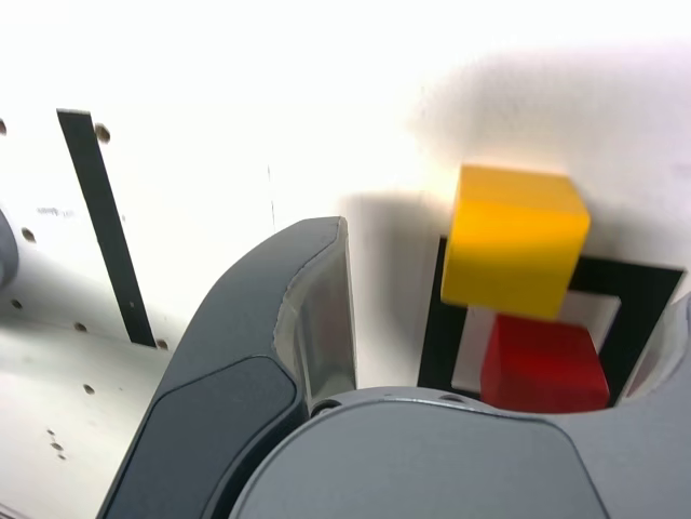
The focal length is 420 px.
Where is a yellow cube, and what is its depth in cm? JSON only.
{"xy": [519, 227], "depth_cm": 13.5}
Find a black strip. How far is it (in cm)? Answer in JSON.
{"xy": [78, 127], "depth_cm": 20.8}
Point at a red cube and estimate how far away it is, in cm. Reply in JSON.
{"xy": [541, 368], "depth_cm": 16.7}
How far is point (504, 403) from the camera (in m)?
0.168
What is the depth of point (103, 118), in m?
0.202
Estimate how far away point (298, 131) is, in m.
0.180
